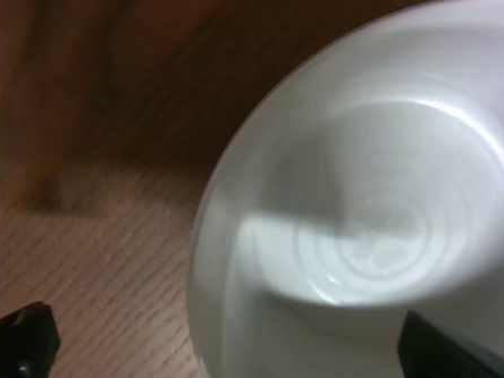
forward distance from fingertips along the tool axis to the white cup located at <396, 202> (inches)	1.5
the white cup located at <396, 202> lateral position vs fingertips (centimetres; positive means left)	-5.7
